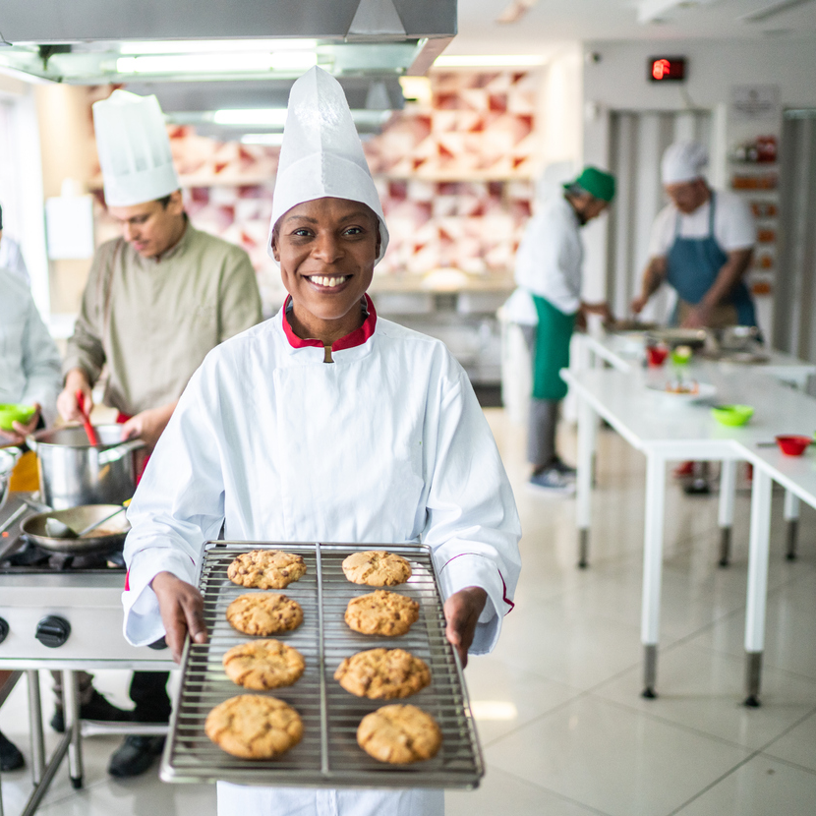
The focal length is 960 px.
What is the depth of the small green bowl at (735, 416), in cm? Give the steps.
Endpoints: (711, 412), (753, 412)
True span ~ 14.6 cm
Span in pixels = 753 - 711 = 42 px
Distance from the camera = focal length * true span / span in pixels = 960 * 14.6 / 42 = 333.7 cm
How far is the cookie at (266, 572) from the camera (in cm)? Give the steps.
Endpoints: (227, 570), (306, 569)
True span ~ 12.1 cm
Span in pixels = sqrt((306 - 227)**2 + (570 - 569)**2) = 79 px
Distance from the camera = focal length * true span / span in pixels = 960 * 12.1 / 79 = 147.0 cm
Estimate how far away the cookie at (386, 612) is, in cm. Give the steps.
Endpoints: (345, 611), (418, 616)
True span ~ 10.8 cm
Span in pixels = sqrt((418 - 345)**2 + (616 - 611)**2) = 73 px
Distance from the camera = focal length * true span / span in pixels = 960 * 10.8 / 73 = 142.0 cm
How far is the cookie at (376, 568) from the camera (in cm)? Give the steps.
Endpoints: (342, 568), (411, 568)
True span ~ 10.8 cm
Span in pixels = 411 - 342 = 69 px
Distance from the camera = focal length * true span / span in pixels = 960 * 10.8 / 69 = 150.3 cm
